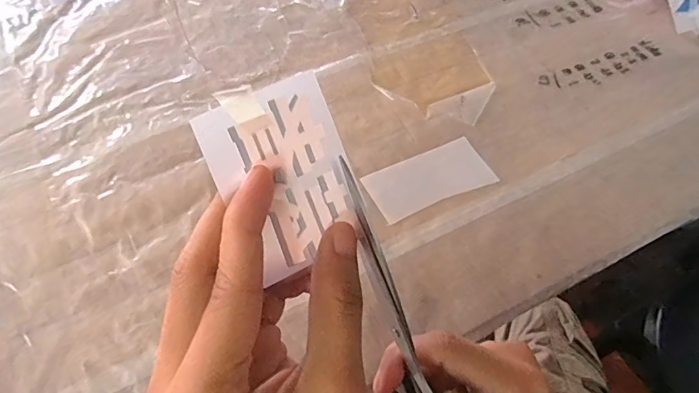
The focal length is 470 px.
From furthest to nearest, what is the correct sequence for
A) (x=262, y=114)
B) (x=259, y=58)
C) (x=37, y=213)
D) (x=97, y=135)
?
(x=259, y=58), (x=97, y=135), (x=37, y=213), (x=262, y=114)

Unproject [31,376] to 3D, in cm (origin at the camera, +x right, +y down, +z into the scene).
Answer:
(-21.3, 12.0, 31.1)

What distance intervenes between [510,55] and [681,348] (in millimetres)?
554

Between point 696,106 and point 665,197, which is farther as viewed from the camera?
point 696,106

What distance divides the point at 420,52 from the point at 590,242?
0.250m

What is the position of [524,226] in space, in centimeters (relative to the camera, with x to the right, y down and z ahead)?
(14.1, 2.4, 37.4)

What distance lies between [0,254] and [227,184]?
0.293 metres

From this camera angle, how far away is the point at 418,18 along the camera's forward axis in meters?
0.515

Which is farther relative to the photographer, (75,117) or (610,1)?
(610,1)

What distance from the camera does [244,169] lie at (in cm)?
17.1

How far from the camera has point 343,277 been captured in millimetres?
175

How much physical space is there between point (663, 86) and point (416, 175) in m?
0.279

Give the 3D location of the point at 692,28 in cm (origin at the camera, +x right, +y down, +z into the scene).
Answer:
(35.8, -17.5, 48.5)

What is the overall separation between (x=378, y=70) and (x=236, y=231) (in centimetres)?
34.7

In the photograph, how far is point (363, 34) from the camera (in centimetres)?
49.9

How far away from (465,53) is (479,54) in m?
0.015

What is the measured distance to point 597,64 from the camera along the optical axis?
48.3 centimetres

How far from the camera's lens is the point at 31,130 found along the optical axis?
0.419 meters

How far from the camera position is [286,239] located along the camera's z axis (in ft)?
0.595

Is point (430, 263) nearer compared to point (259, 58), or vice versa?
point (430, 263)

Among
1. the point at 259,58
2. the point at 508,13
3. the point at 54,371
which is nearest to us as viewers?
the point at 54,371

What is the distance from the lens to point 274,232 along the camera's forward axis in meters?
0.179

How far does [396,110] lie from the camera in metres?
0.440
